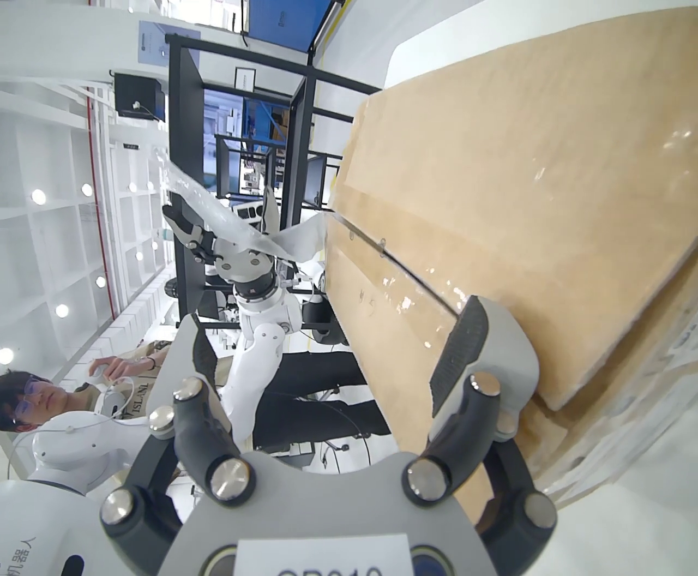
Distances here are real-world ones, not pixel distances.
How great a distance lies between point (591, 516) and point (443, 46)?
0.595 metres

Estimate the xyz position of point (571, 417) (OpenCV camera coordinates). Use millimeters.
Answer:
(72, 38, 78)

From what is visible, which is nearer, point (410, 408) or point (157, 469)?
point (157, 469)

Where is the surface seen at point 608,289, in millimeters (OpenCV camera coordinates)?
(78, -2, 71)

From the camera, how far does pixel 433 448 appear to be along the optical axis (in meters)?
0.065

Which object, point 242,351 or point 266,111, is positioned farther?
point 266,111

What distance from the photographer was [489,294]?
0.348 feet

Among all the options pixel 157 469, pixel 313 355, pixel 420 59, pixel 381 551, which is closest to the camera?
pixel 381 551

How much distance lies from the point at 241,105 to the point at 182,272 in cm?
304.9

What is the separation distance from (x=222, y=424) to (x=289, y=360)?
0.950 m

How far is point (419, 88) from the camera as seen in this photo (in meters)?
0.164

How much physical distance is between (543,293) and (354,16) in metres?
2.882

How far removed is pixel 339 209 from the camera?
0.295 meters

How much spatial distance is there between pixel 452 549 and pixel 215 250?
346mm

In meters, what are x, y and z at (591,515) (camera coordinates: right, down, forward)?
(0.208, 0.181, 0.195)

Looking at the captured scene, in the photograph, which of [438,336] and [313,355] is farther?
[313,355]

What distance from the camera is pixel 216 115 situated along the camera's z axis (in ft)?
9.478

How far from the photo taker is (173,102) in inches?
23.93

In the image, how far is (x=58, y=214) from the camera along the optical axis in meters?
3.562

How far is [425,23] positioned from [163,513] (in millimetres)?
1815

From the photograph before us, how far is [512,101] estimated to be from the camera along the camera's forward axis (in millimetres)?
103

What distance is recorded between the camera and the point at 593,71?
74 millimetres

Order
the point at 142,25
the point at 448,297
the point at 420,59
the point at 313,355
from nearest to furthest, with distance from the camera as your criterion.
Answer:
the point at 448,297, the point at 420,59, the point at 313,355, the point at 142,25
